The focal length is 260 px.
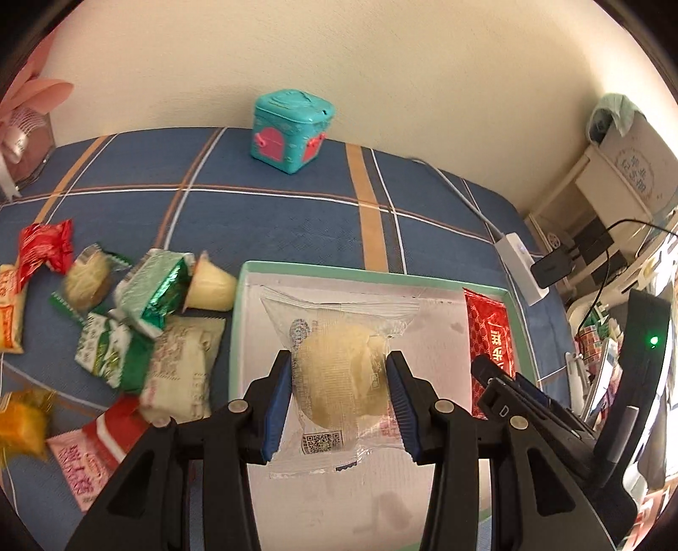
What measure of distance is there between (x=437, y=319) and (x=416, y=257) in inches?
2.92

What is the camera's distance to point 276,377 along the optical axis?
9.3cm

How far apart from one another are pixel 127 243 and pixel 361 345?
229 mm

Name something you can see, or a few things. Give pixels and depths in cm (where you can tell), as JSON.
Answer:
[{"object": "plaid bed", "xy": [276, 221], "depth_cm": 24.3}, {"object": "clear-wrapped pale pastry", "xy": [339, 377]}]

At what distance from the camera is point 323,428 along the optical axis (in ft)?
0.344

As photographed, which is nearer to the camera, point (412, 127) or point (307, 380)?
point (307, 380)

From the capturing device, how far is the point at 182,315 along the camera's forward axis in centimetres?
17.6

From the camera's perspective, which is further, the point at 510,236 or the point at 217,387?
the point at 510,236

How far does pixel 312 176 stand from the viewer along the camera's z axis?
0.971ft

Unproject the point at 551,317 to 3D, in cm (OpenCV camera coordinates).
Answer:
(36.4, 4.5, 33.2)

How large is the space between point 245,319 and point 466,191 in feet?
1.427

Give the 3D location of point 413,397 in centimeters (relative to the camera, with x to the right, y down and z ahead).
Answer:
(2.6, 3.6, 8.1)

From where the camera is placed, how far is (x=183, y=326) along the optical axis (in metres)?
0.166

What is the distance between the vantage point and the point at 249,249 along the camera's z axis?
8.63 inches

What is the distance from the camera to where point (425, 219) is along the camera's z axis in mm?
317

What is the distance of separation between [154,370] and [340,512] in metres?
0.165

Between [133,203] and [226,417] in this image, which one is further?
[133,203]

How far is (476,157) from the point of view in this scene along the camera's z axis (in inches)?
15.69
